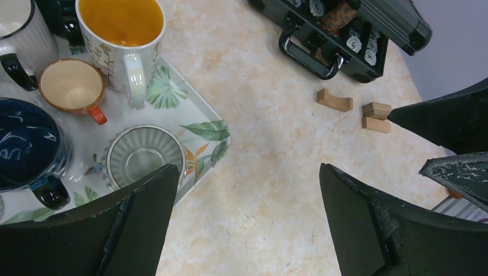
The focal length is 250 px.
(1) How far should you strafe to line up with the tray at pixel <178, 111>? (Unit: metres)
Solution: left 0.109 metres
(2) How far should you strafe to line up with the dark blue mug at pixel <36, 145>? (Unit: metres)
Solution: left 0.262 metres
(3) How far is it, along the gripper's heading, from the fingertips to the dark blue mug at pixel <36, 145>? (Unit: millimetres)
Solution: 107 millimetres
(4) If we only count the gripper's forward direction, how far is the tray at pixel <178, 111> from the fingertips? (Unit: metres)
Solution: 0.201 metres
